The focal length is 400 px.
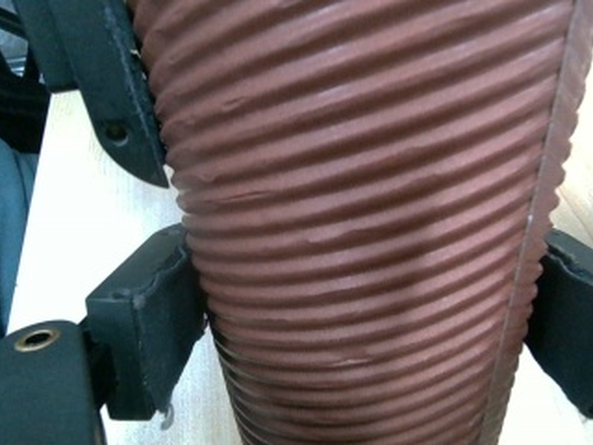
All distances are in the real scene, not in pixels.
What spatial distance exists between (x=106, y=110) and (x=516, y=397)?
156 mm

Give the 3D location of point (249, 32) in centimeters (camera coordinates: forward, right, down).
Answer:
(4.4, -0.5, -2.1)

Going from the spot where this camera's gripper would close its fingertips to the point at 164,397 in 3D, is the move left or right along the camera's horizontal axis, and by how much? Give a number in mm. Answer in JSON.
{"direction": "left", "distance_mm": 39}

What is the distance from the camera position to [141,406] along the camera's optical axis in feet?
0.23

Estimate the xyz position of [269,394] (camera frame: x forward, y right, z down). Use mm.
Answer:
(68, -4, 29)

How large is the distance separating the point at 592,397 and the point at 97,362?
8.0 centimetres

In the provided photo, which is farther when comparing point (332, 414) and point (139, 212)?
point (139, 212)

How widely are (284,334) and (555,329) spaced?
0.170ft

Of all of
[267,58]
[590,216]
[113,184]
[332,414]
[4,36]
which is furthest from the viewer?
[4,36]

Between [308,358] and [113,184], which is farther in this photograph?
[113,184]

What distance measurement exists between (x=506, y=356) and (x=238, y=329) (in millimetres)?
46

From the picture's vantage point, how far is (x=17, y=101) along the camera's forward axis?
0.861 feet

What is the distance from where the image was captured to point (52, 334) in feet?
0.21

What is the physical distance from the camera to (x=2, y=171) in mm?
240

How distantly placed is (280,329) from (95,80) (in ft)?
0.15

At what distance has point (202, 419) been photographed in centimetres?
14.7

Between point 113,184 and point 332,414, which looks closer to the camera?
point 332,414

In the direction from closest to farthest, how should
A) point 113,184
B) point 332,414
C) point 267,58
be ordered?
1. point 267,58
2. point 332,414
3. point 113,184

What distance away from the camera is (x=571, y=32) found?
44mm

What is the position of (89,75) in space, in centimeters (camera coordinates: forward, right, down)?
(6.3, -3.1, -2.2)

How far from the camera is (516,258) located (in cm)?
5.7

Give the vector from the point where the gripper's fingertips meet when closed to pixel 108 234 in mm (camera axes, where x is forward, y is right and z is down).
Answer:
(76, -101, -1)

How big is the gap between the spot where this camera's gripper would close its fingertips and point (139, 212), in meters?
0.12

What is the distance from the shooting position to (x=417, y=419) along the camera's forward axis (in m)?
0.07

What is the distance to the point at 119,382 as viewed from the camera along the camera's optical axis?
68mm

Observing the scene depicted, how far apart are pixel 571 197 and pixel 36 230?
0.24 metres

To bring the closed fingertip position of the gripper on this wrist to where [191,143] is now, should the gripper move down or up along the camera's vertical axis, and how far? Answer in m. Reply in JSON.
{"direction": "up", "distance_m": 0.017}
